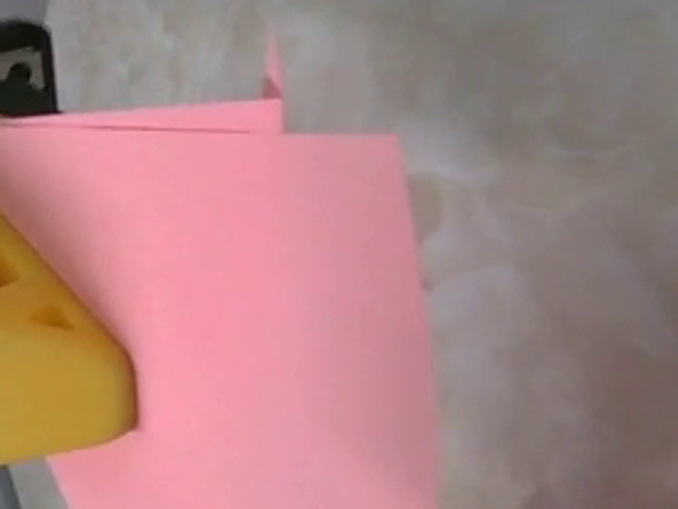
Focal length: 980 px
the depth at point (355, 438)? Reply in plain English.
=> 10.6 centimeters or so.
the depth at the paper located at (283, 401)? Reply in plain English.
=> 11.3 centimeters or so.
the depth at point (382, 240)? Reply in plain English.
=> 9.3 centimeters or so.
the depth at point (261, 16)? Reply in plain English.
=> 35.3 centimeters or so.
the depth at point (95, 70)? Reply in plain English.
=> 53.7 centimeters or so.
